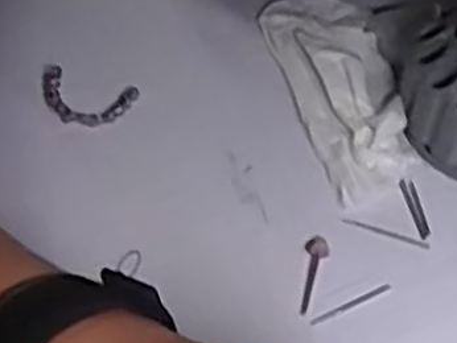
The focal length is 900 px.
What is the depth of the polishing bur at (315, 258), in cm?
43.0
